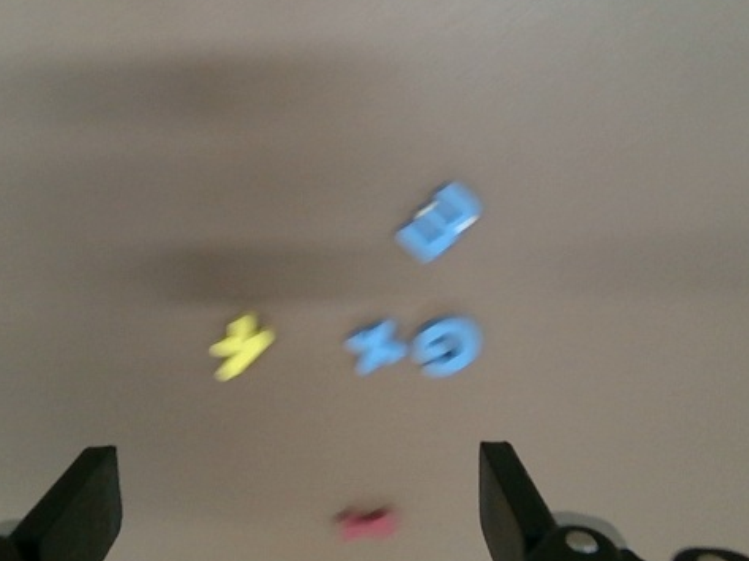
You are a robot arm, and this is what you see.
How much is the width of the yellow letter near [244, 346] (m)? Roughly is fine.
0.02
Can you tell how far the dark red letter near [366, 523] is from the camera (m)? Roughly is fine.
0.37
